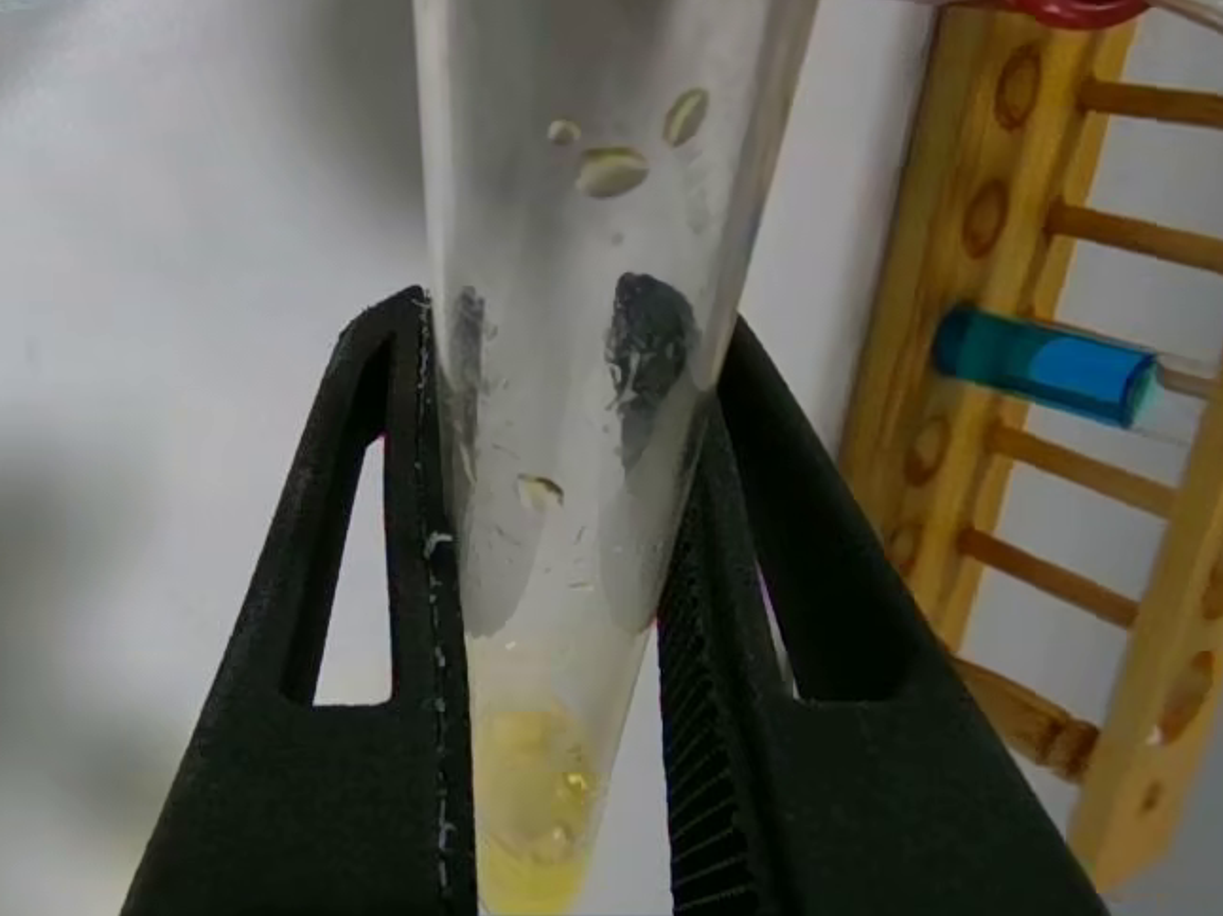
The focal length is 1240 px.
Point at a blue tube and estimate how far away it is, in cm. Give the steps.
Location: (1064, 369)
Edges: (938, 333), (1151, 394)
Size in the image = sqrt((1151 - 938)^2 + (394 - 333)^2) = 222 px
Physical size: about 4.8 cm
Distance from the camera = focal length * physical size / size in the image = 1240 * 4.8 / 222 = 26.8 cm
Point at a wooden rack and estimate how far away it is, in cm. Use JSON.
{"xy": [1023, 101], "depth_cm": 28.8}
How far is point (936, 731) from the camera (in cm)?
8.7
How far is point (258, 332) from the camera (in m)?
0.203
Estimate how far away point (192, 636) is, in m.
0.214
